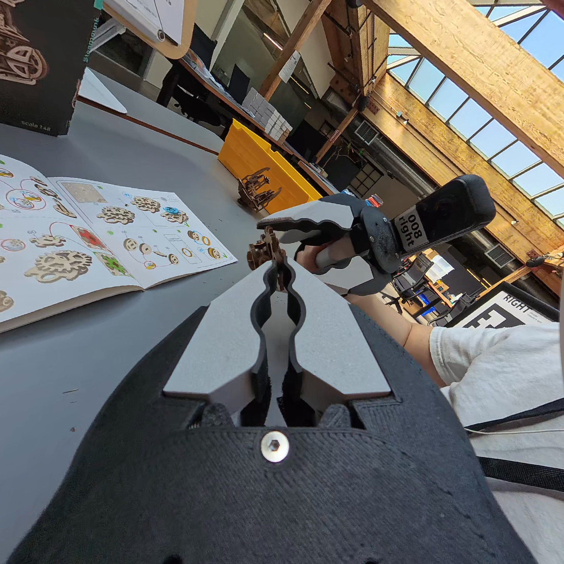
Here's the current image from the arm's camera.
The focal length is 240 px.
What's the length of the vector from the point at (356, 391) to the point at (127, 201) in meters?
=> 0.309 metres
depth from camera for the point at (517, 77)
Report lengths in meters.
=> 3.062 metres
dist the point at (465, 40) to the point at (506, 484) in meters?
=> 5.019 metres
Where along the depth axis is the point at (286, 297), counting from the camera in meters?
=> 0.370 metres
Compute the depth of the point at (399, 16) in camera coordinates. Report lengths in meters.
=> 3.321 metres
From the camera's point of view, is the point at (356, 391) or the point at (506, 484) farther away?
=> The point at (506, 484)
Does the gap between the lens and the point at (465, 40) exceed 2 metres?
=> Yes
